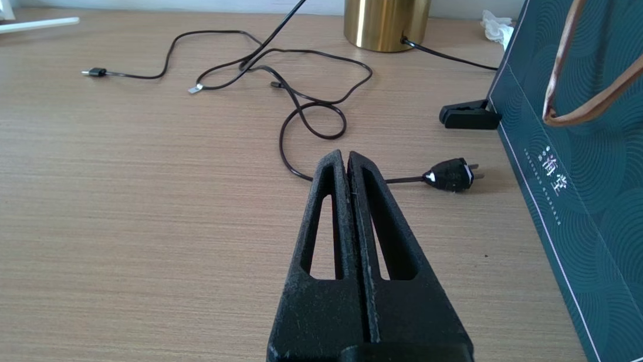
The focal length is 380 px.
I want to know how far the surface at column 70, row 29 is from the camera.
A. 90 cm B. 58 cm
B. 58 cm
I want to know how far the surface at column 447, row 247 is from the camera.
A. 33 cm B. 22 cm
A. 33 cm
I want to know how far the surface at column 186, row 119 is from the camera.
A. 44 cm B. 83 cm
A. 44 cm
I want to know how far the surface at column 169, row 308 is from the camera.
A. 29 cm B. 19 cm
A. 29 cm
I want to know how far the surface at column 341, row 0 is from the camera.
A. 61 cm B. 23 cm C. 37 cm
A. 61 cm
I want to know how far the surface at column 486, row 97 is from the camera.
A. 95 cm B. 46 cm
B. 46 cm
